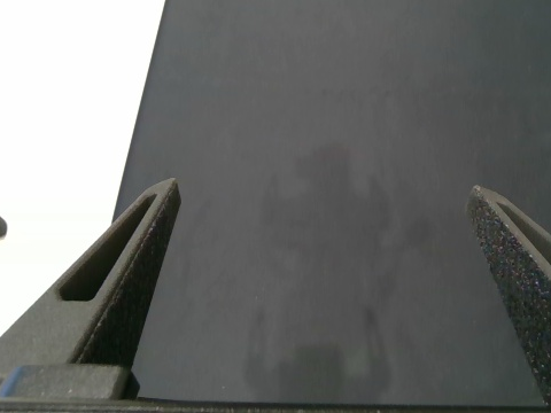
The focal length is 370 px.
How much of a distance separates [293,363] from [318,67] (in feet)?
1.092

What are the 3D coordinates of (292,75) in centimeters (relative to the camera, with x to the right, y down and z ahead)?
(2.1, -15.8, 44.8)

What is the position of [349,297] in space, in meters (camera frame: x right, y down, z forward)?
(0.073, 0.090, 0.363)

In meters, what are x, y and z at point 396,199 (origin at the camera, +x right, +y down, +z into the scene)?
(0.128, -0.008, 0.388)

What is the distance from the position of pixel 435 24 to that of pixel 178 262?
416 millimetres

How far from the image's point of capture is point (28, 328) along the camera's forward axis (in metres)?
0.073

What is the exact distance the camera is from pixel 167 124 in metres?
0.443

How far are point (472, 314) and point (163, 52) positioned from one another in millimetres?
464

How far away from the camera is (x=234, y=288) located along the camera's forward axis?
378mm

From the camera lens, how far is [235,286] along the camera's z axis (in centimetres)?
37.9

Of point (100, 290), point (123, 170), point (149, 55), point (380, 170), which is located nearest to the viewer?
point (100, 290)

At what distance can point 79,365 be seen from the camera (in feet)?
0.220

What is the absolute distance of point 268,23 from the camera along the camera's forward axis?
475 millimetres

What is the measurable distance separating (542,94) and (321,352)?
14.78 inches

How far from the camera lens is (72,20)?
1.677 ft

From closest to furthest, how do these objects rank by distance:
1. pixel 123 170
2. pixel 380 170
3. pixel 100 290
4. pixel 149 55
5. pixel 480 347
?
1. pixel 100 290
2. pixel 480 347
3. pixel 380 170
4. pixel 123 170
5. pixel 149 55

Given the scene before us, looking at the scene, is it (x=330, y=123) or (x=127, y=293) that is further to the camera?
(x=330, y=123)

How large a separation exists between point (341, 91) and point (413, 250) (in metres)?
0.201

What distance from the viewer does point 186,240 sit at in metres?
0.399

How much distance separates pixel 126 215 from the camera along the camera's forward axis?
10.4cm

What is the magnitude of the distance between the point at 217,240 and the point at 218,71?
0.211 metres

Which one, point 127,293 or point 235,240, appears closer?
point 127,293

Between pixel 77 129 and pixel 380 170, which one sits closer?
pixel 380 170
